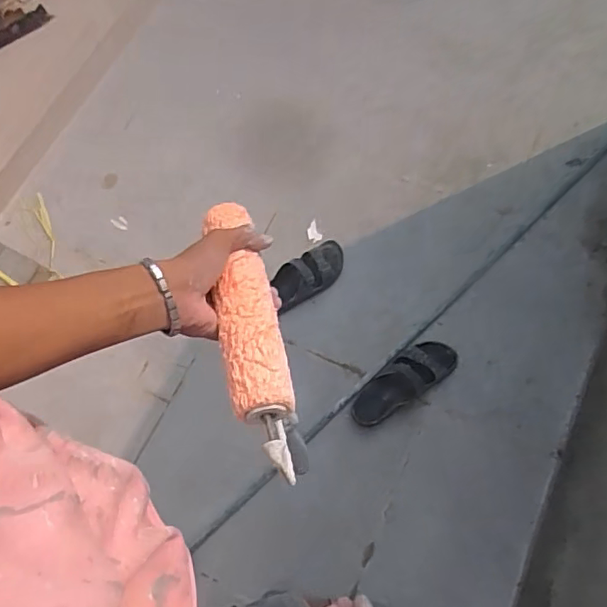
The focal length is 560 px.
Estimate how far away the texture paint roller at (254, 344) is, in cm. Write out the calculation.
Opposite edges: (232, 202), (289, 485)
True size ≈ 27.0 cm
Apparent size = √((289 - 232)² + (485 - 202)²) = 289 px
Depth = focal length · true size / apparent size = 560 · 27.0 / 289 = 52.3 cm
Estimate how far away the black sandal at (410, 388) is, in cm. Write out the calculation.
Opposite edges: (353, 421), (449, 346)
True size ≈ 29.9 cm
Apparent size = √((449 - 353)² + (421 - 346)²) = 122 px
Depth = focal length · true size / apparent size = 560 · 29.9 / 122 = 137.2 cm
